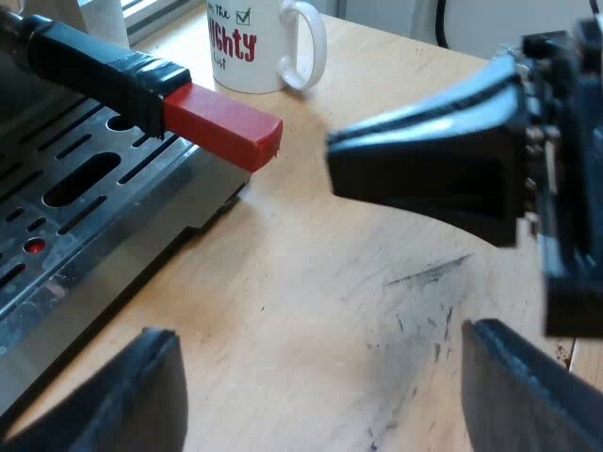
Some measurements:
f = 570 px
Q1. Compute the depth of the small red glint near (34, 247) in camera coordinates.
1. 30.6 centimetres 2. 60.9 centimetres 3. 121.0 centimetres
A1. 1. 30.6 centimetres

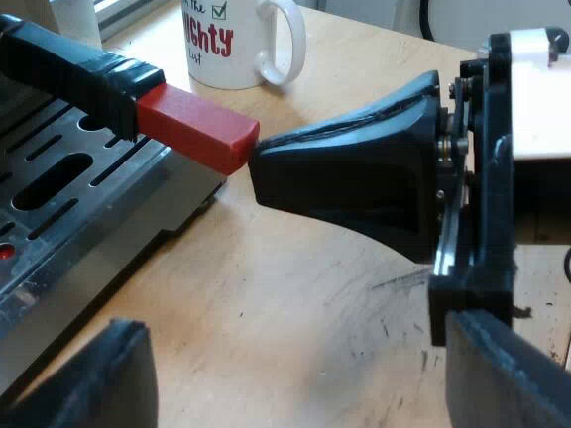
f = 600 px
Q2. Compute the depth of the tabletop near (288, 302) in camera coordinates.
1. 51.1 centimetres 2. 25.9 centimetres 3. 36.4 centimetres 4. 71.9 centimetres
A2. 3. 36.4 centimetres

